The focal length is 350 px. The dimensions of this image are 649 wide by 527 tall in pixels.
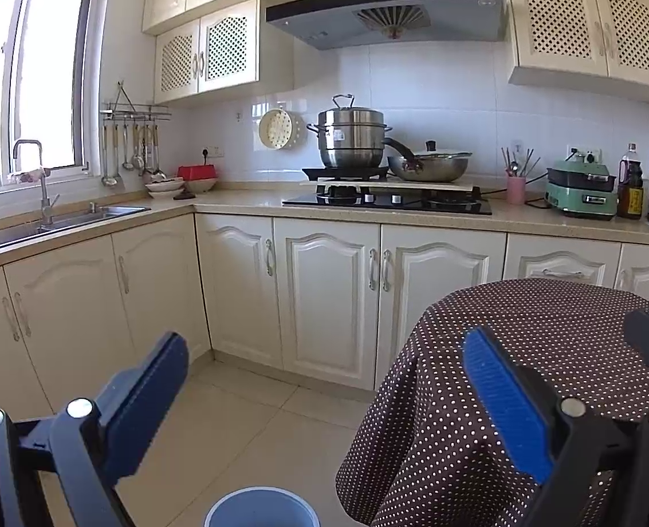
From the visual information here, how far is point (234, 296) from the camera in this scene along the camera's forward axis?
1479 mm

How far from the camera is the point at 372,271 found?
118.4cm

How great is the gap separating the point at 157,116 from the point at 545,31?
199.3 centimetres

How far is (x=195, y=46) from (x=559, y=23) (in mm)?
1727

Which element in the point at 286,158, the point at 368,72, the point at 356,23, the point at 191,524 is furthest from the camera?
the point at 286,158

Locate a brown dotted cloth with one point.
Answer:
(539,368)

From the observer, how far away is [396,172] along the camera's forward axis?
4.144 ft

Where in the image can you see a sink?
(57,225)

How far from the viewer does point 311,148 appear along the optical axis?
5.744 feet

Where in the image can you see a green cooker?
(582, 194)

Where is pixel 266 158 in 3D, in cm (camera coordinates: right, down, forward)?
(-32.5, -58.1, 187.8)

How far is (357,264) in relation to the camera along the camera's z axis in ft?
3.936

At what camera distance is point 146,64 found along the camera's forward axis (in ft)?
5.257

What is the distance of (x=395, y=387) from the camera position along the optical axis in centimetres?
51.7

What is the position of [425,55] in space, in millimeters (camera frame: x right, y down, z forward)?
(474, -958, 1385)

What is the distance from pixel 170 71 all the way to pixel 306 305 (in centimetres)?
147.9

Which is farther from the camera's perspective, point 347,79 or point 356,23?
point 347,79

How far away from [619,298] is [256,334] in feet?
4.351

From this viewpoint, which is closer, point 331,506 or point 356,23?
point 331,506

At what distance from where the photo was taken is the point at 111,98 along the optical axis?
145.2cm
